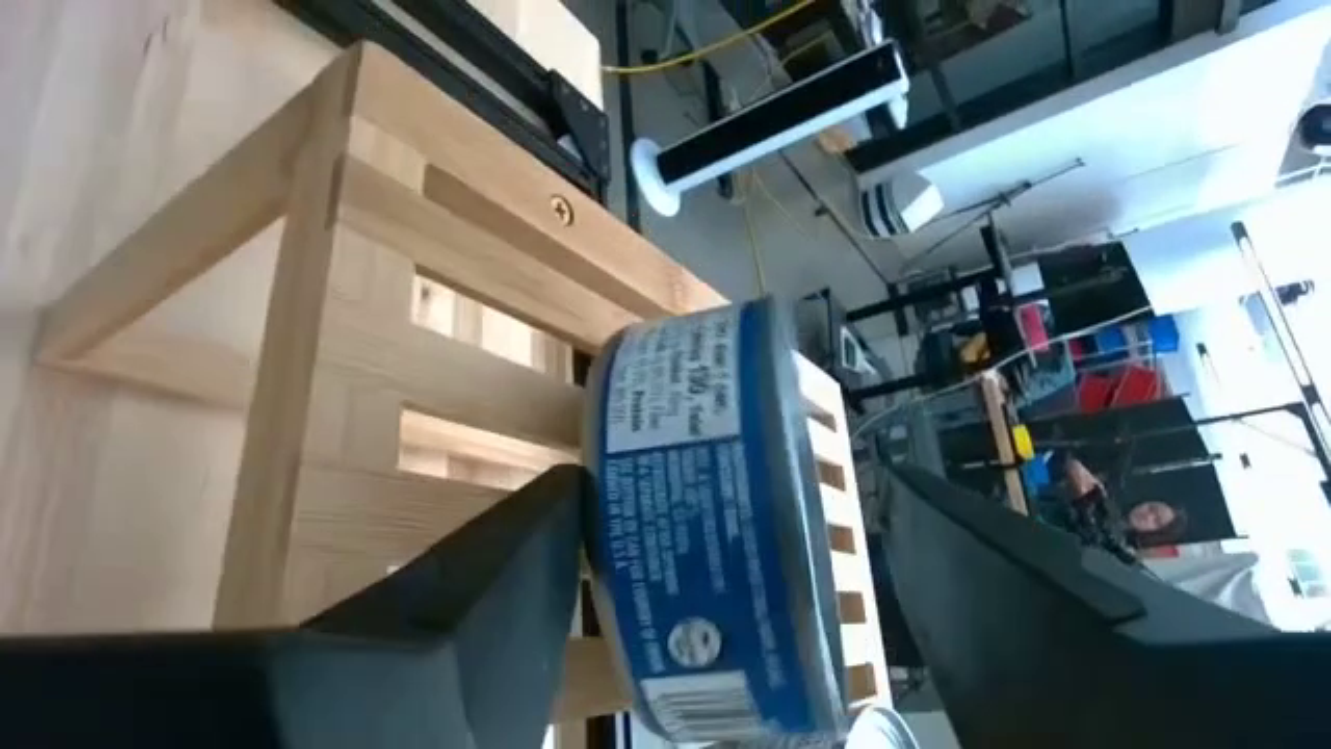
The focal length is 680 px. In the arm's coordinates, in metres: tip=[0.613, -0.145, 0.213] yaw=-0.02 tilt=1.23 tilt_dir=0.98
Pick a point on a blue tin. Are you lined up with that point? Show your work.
Blue tin: at (697, 519)
Where the gripper would land if lowered vertically: (143, 632)
Gap right in the image ≈ -0.013 m (measured parallel to the ground, though from here the point appears right of the landing spot)
Gap up in the image ≈ -0.008 m (measured parallel to the ground, though from here the point appears above the landing spot)
Image right, in the arm's axes = (cos(yaw), sin(yaw)) = (cos(-0.02), sin(-0.02)) = (1.000, -0.020)
Image up, in the arm's axes = (-sin(yaw), cos(yaw)) = (0.020, 1.000)
Move = gap right × image right + gap up × image up = -0.013 × (1.000, -0.020) + (-0.008) × (0.020, 1.000) = (-0.013, -0.008) m
New position = tip + move = (0.613, -0.145) + (-0.013, -0.008) = (0.600, -0.153) m
Distance to move = √((-0.013)² + (-0.008)²) = 0.015 m
Lined up (within 0.02 m)? 0.015 < 0.02, so yes
